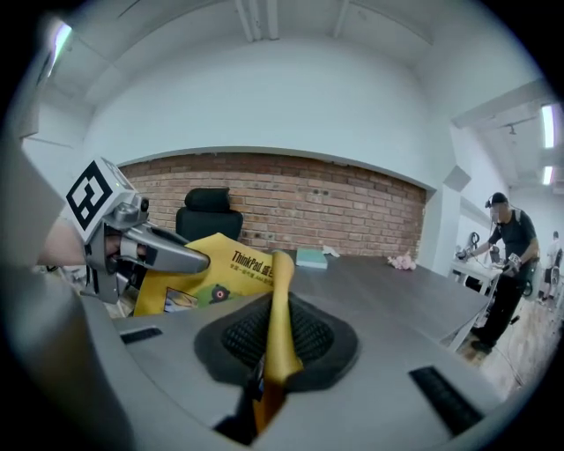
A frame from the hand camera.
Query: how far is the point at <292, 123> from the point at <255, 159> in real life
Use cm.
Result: 35.9 centimetres
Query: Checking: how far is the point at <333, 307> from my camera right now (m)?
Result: 0.371 metres
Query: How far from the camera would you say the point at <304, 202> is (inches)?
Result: 36.7 inches
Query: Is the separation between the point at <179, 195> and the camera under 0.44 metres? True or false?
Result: false
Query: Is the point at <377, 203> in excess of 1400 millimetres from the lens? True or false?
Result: false
